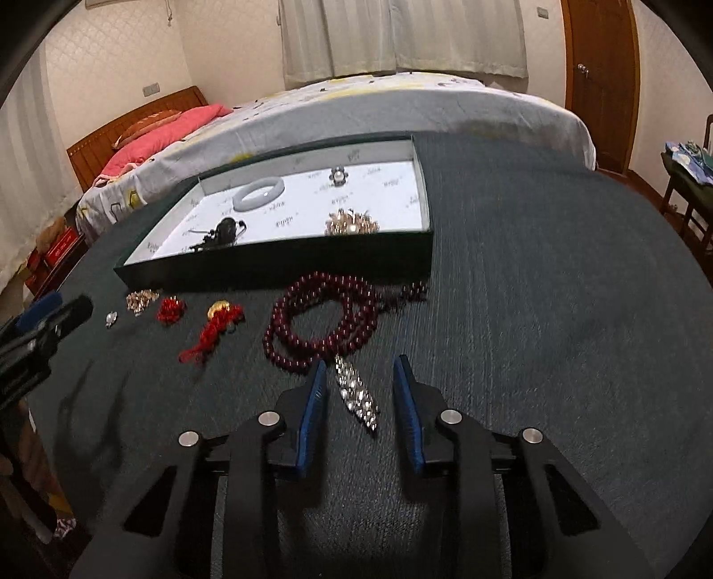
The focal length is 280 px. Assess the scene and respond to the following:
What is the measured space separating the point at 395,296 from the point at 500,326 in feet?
0.212

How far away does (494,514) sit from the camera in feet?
0.133

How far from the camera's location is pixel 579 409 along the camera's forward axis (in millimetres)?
98

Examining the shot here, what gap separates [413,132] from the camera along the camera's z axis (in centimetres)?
45.3

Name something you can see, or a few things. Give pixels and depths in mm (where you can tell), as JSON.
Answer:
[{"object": "bead necklace", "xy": [325, 321]}, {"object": "tassel charms", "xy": [216, 327], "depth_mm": 164}, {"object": "bangle", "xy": [258, 193]}, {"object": "table", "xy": [534, 267], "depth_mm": 165}, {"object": "tray", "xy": [276, 267], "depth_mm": 185}]

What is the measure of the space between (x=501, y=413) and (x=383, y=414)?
0.187 ft

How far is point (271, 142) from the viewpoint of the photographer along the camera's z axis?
0.544 m

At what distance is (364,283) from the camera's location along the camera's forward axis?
6.45 inches

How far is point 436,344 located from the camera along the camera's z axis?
0.142 metres

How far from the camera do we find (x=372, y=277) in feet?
0.590

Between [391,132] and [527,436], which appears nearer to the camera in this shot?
[527,436]

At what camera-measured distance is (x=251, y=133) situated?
54.0 centimetres

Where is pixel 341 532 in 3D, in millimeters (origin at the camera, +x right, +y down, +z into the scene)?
(-8, 101, 85)

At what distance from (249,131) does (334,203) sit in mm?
488

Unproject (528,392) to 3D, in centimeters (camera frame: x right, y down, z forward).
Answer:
(8.4, 4.7, 11.3)

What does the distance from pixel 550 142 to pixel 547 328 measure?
54.1 centimetres

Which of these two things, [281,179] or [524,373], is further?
[281,179]

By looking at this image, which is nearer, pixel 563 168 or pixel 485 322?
pixel 485 322
